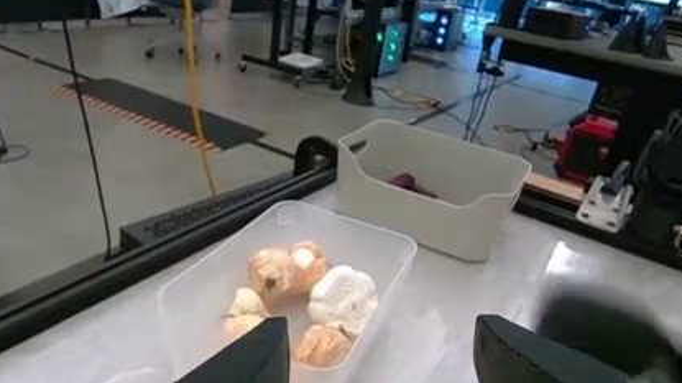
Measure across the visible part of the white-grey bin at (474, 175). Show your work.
Actual size ≈ 18.1 cm
Edges: (339, 163), (508, 213)
Apparent size = √((508 - 339)² + (213 - 163)²) = 176 px
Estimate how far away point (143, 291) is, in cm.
44.0
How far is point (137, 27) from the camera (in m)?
5.247
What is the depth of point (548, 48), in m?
1.165
